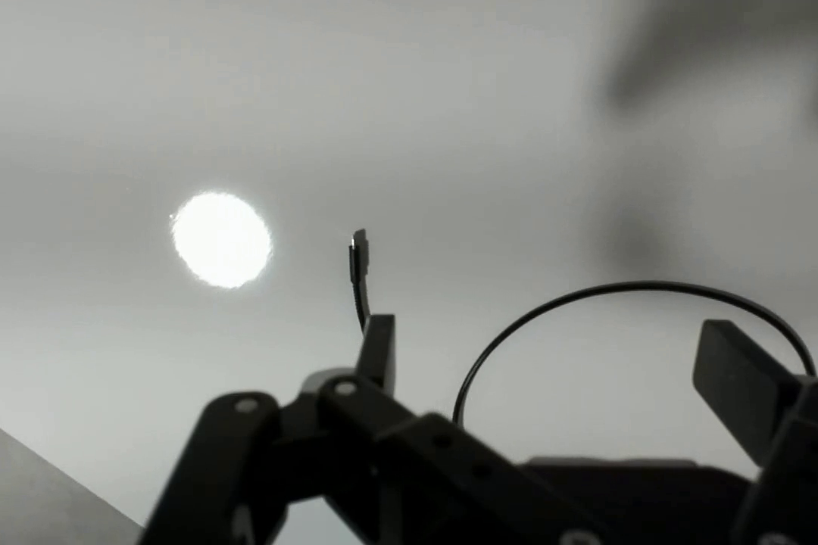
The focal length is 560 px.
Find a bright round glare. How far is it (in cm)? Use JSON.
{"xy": [220, 232], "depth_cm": 29.9}
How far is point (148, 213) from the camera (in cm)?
29.7
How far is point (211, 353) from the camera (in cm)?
32.8
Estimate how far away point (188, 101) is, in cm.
27.4
